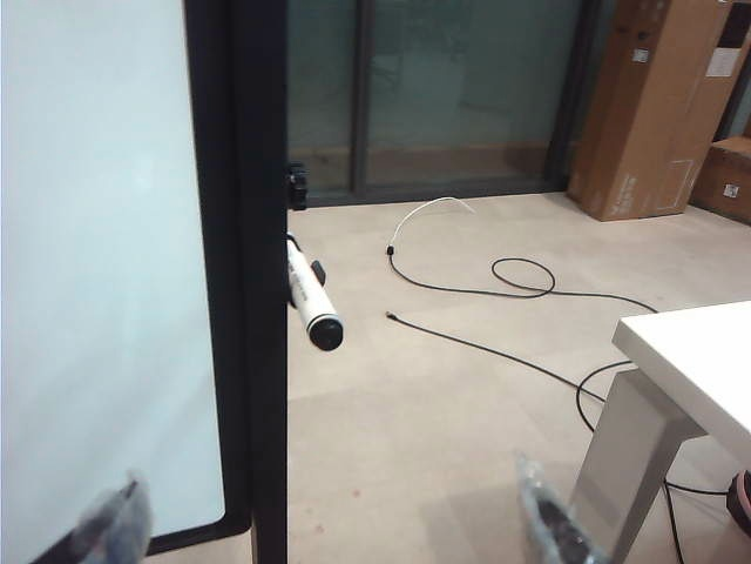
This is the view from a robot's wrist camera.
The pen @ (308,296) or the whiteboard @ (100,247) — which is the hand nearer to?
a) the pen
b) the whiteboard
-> a) the pen
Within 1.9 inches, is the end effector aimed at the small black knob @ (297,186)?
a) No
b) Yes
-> b) Yes
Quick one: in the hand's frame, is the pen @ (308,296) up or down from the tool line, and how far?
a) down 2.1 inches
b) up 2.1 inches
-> a) down 2.1 inches
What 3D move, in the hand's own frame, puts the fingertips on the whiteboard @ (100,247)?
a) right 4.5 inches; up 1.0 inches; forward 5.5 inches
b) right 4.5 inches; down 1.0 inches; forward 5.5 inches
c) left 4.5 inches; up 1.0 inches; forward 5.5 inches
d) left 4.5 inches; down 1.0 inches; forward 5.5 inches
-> d) left 4.5 inches; down 1.0 inches; forward 5.5 inches
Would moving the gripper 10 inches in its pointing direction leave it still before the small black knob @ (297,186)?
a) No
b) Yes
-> a) No
